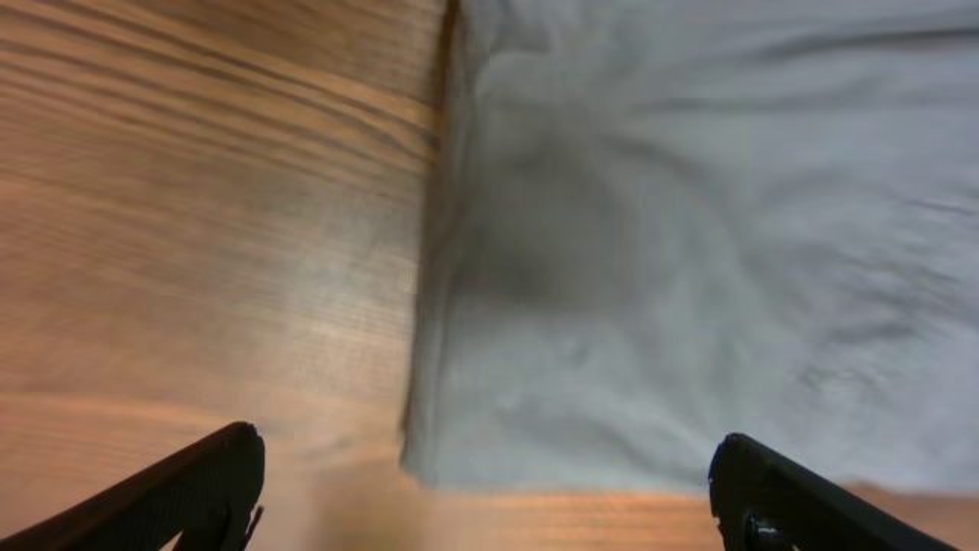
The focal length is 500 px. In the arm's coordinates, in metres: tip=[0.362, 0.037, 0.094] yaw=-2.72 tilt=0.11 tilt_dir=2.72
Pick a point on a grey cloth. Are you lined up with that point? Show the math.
Grey cloth: pixel (701, 270)
Going straight down, the gripper lands at: (469, 225)
Offset right in the picture ≈ 0.094 m
Offset up in the picture ≈ -0.022 m
Picture right, in the arm's axes = (cos(yaw), sin(yaw)) = (cos(-2.72), sin(-2.72)) = (-0.912, -0.409)
Picture up, in the arm's axes = (-sin(yaw), cos(yaw)) = (0.409, -0.912)
Move = offset right · picture right + offset up · picture up = 0.094 · (-0.912, -0.409) + (-0.022) · (0.409, -0.912) = (-0.095, -0.018) m
Target = tip + move = (0.362, 0.037) + (-0.095, -0.018) = (0.267, 0.019) m
Length of the move = √((-0.095)² + (-0.018)²) = 0.097 m
Lined up (within 0.02 m)? 0.097 ≥ 0.02, so no
